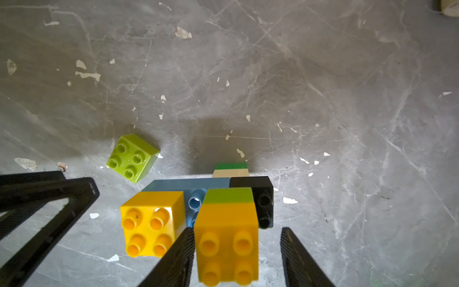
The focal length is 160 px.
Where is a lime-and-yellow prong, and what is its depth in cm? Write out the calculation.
Position in the image: (227, 224)
Opposite edges: (195, 238), (258, 236)
Apparent size = sqrt((258 - 195)^2 + (238 - 236)^2) = 63 px
Physical size ≈ 3.1 cm
Distance from the camera = focal length * physical size / apparent size = 160 * 3.1 / 63 = 7.9 cm
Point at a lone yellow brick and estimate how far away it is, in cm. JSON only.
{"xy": [151, 221], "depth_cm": 9.4}
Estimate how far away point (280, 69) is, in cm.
16.0
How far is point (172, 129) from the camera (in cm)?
16.8
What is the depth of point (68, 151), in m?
0.169
